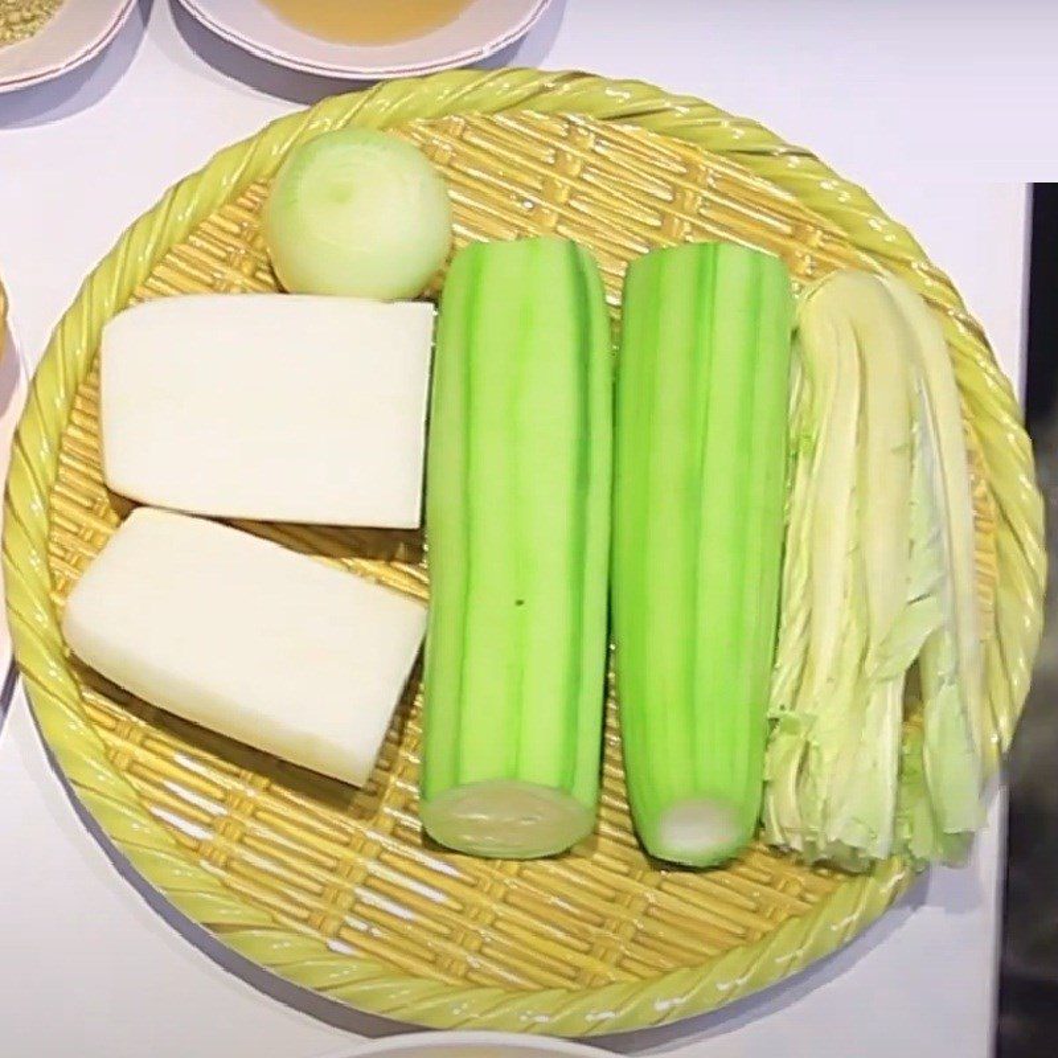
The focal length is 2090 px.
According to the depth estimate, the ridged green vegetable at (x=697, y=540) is 0.83 m from the camera.
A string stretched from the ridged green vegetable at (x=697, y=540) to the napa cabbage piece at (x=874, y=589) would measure 0.07 m.
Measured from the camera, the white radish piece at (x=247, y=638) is 0.81 m away.
